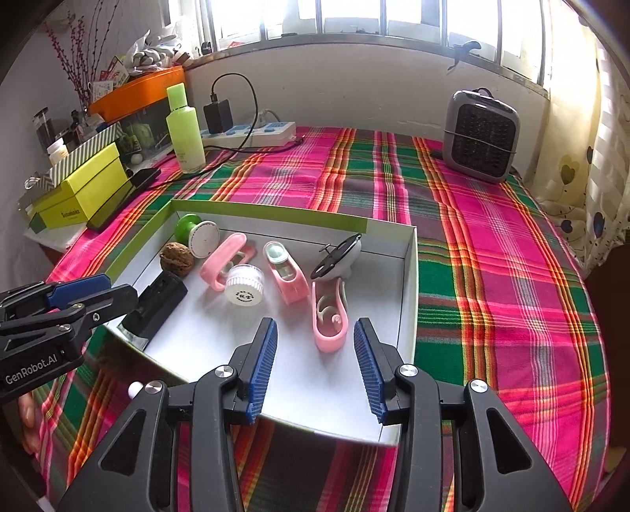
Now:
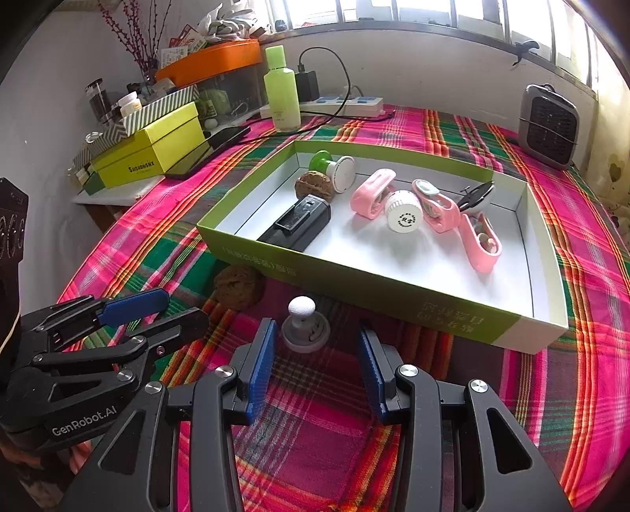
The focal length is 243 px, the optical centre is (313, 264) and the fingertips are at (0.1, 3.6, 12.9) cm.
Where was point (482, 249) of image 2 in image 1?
[317, 332]
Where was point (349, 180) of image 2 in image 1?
[212, 244]
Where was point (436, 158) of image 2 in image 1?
[304, 209]
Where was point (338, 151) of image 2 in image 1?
[209, 209]
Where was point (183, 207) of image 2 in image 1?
[93, 267]
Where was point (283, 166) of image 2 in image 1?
[162, 228]
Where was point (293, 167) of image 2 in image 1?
[173, 226]
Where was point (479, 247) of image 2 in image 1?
[316, 329]
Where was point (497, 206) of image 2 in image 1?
[379, 255]
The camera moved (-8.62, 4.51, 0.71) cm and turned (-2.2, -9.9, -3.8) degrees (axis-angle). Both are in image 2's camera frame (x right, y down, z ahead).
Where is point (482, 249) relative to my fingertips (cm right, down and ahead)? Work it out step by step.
Match in image 1: (317, 332)
Lens distortion: too large to triangulate
Estimated depth: about 13.0 cm
Right of the camera: about 11.0 cm
Down from the camera: about -1.0 cm
From the fingertips = (right, down, depth) - fingertips = (11.0, -1.0, 13.0) - (0.1, 3.6, 12.9) = (10.9, -4.6, 0.1) cm
Between the fingers? no
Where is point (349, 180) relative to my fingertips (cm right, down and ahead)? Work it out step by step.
Match in image 1: (212, 244)
Lens distortion: too large to triangulate
Estimated depth: about 21.3 cm
Right of the camera: about 3.4 cm
Down from the camera: about -7.7 cm
From the fingertips = (right, down, depth) - fingertips = (3.4, -7.7, 21.3) - (0.1, 3.6, 12.9) = (3.3, -11.3, 8.4) cm
Between the fingers? no
